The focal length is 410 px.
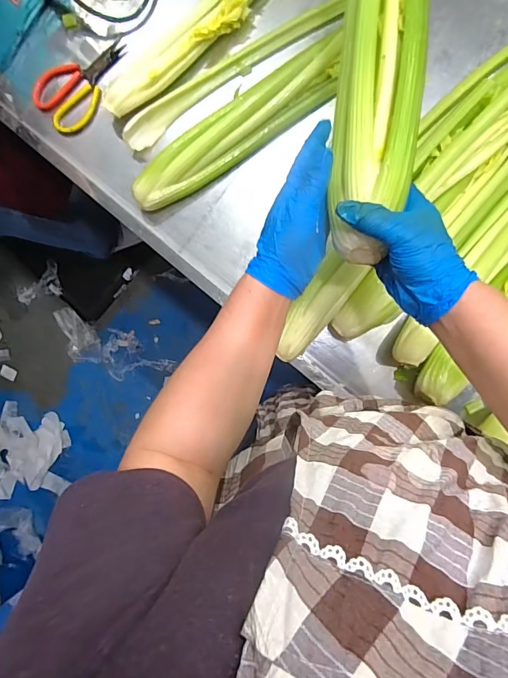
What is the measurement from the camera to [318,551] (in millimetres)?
203

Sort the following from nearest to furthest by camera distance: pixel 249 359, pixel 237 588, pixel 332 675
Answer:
pixel 332 675 → pixel 237 588 → pixel 249 359

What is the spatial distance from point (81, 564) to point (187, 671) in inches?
3.89

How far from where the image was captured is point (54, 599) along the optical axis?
213 millimetres

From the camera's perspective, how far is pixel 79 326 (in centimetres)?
146.5

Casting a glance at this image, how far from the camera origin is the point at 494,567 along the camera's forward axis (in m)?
0.212

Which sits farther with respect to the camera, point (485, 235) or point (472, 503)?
point (485, 235)

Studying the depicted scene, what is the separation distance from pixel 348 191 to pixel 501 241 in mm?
292

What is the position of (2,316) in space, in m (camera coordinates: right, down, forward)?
(-0.924, -0.082, 1.503)

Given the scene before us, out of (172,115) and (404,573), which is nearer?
(404,573)

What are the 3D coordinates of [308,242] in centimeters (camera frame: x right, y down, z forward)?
(5.4, -9.4, 39.9)

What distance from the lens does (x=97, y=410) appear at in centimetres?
150.9

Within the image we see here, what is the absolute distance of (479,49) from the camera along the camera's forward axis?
59.0 centimetres

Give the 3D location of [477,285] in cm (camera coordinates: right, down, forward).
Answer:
(18.6, -4.4, 34.0)

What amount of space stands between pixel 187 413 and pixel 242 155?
41.2 centimetres

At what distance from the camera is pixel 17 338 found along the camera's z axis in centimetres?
151.3

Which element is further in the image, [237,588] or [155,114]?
[155,114]

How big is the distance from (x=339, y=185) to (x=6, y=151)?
0.712 meters

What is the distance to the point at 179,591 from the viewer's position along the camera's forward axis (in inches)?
7.76

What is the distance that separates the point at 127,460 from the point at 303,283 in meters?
0.235

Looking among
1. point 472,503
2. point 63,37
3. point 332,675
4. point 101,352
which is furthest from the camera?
point 101,352

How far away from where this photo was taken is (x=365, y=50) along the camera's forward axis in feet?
1.208

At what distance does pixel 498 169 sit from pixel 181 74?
457mm
